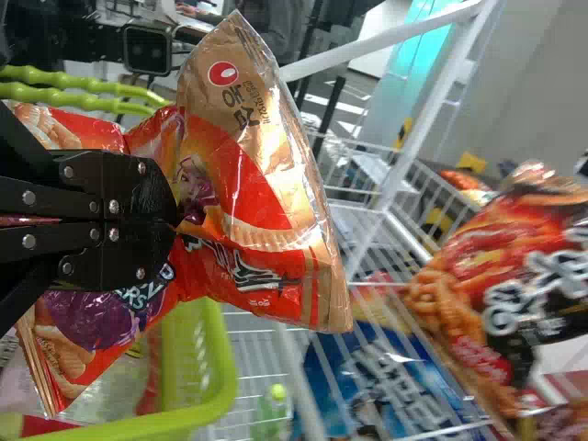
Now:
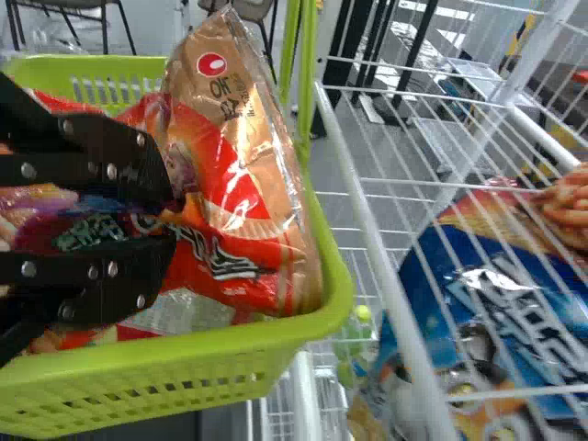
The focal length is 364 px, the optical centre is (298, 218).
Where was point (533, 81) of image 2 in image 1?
[409, 174]
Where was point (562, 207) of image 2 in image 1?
[414, 299]
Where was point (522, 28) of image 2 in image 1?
[402, 131]
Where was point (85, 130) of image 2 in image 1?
moved
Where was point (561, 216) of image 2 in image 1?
[414, 306]
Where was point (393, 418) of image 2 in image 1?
out of view
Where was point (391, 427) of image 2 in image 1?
out of view
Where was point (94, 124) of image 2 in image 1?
moved
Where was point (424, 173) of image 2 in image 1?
hidden
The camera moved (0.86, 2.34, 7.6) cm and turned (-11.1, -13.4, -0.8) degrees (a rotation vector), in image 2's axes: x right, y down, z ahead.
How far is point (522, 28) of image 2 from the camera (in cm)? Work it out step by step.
Match in image 1: (402, 131)
Lens distortion: small
Without the rotation = (402, 131) rotated by (11.1, 13.4, 0.8) degrees = (517, 39)
Disparity in y = 39 - 28 = 11 px
Pixels from centre = 39 - 218 = -179 px
Depth = (focal length * move down - pixels from centre * move ahead) / disparity = (364 * 2.34 - (-179) * 7.6) / 11 = (851.76 - (-1360.4)) / 11 = 2212.16 / 11 = 201.1 cm
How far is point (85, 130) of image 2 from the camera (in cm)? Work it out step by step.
Match in image 1: it moved, so can't triangulate
Depth by eye ≈ 12.3 cm
